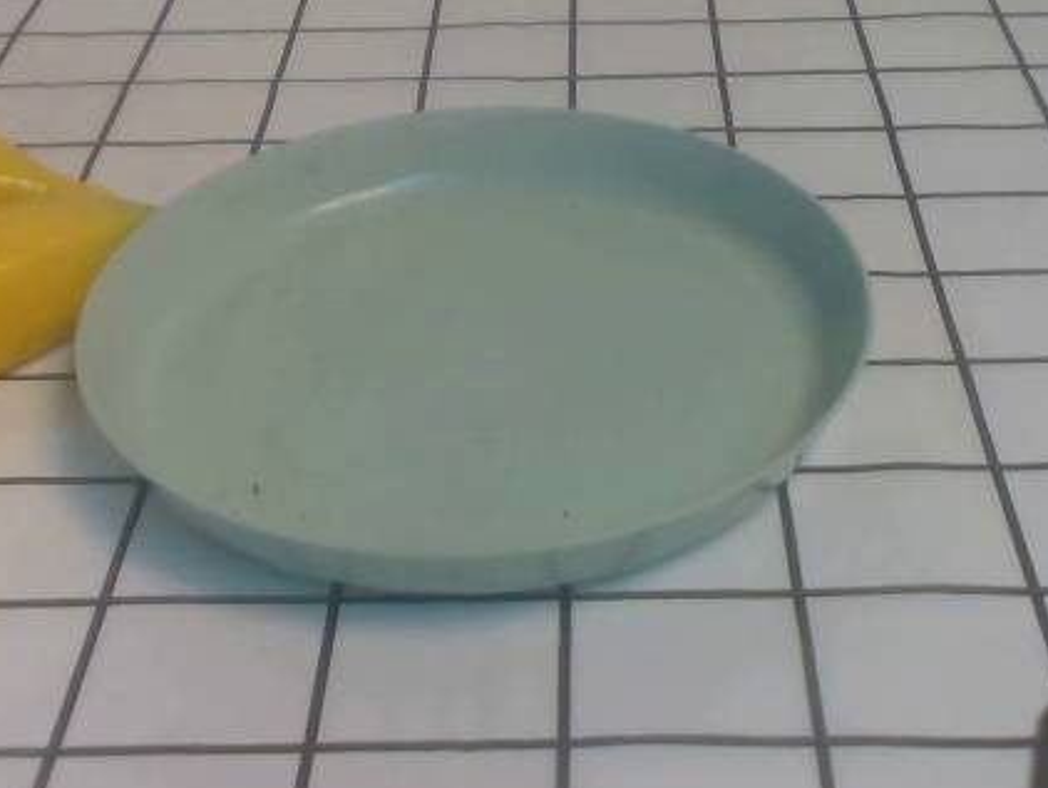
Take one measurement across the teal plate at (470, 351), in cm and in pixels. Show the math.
Actual span: about 19.0 cm
Edges: (78, 351), (862, 351)
Span in pixels = 862 - 78 = 784 px
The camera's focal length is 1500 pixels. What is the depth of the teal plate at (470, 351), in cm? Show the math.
Depth = focal length * actual span / span in pixels = 1500 * 19.0 / 784 = 36.4 cm
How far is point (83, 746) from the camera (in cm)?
29.9
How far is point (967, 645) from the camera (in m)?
0.312
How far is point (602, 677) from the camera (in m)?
0.308
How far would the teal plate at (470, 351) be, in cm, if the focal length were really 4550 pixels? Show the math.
Depth = focal length * actual span / span in pixels = 4550 * 19.0 / 784 = 110.3 cm
